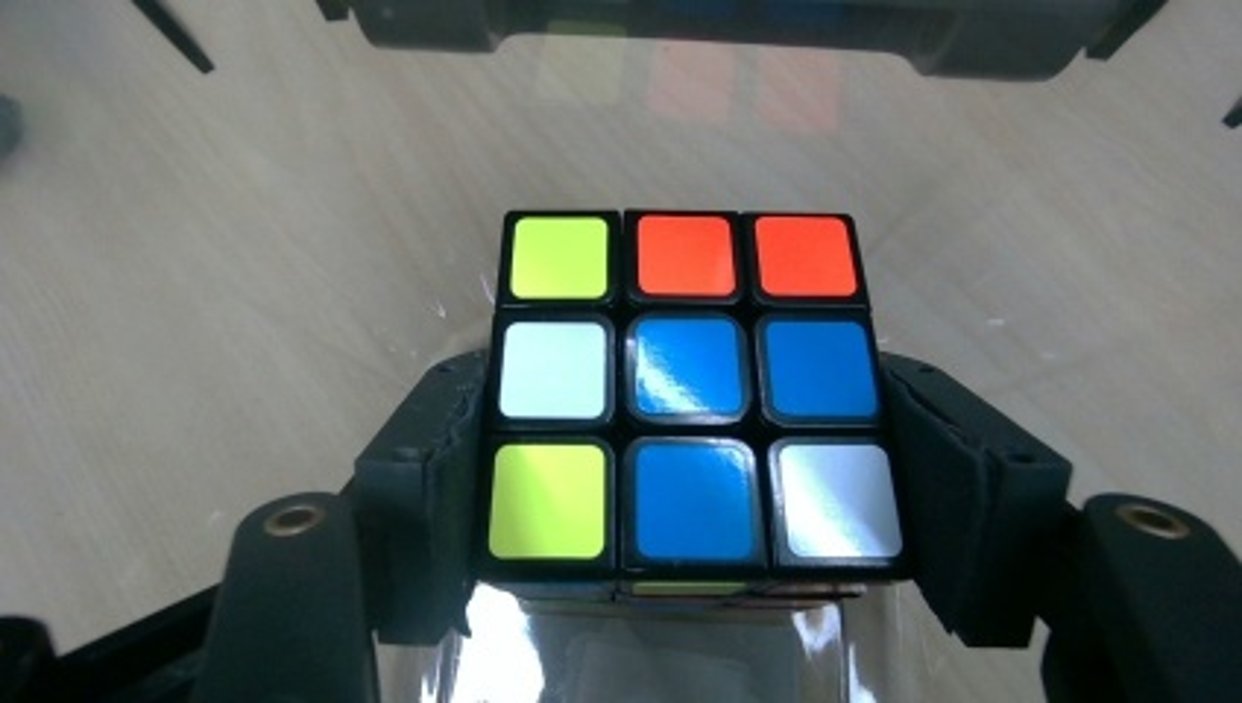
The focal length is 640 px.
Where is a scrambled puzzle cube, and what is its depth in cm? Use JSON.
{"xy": [689, 388], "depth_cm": 9.0}
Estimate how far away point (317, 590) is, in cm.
5.5
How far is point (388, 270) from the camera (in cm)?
18.7
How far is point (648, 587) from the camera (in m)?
0.084
